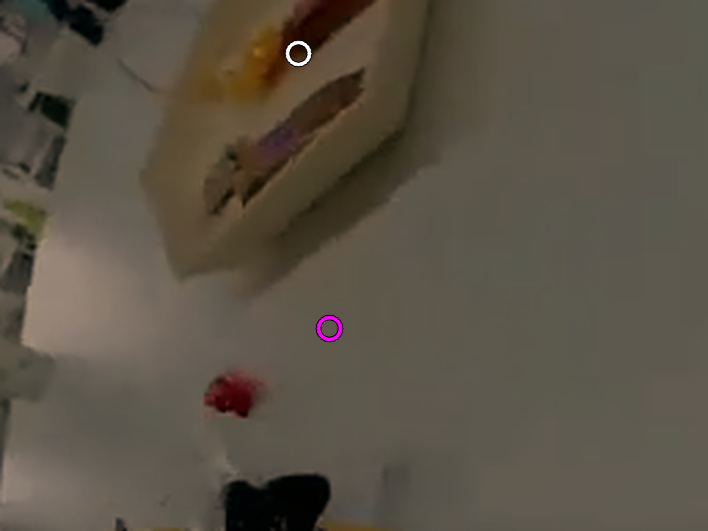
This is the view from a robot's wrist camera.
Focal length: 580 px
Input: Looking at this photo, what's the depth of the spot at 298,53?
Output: Looks like 266 millimetres.
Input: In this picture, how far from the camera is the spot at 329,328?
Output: Somewhere near 199 millimetres.
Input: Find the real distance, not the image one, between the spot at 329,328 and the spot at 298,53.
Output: ~142 millimetres
